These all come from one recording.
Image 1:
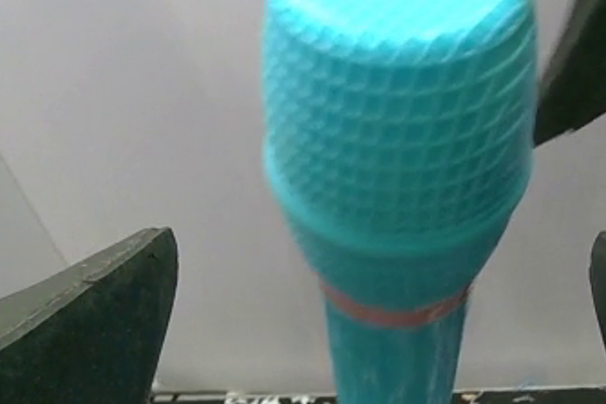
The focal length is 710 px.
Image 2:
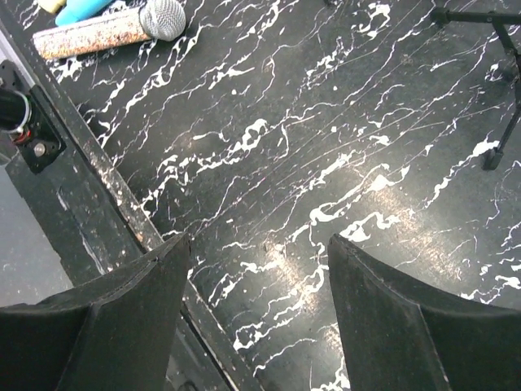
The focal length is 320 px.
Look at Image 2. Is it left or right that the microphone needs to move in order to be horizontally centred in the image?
right
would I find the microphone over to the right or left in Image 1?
right
